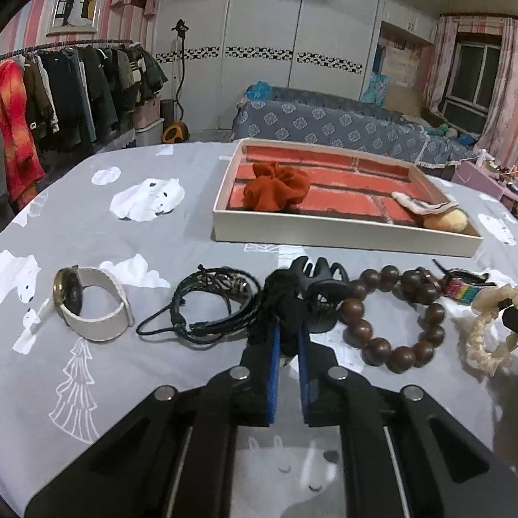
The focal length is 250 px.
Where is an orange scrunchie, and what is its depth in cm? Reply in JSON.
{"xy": [276, 191], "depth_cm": 23.6}
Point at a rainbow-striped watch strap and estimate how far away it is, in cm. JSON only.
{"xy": [462, 289], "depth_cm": 19.6}
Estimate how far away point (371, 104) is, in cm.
271.0
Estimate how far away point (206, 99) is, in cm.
267.4
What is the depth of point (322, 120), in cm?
130.5
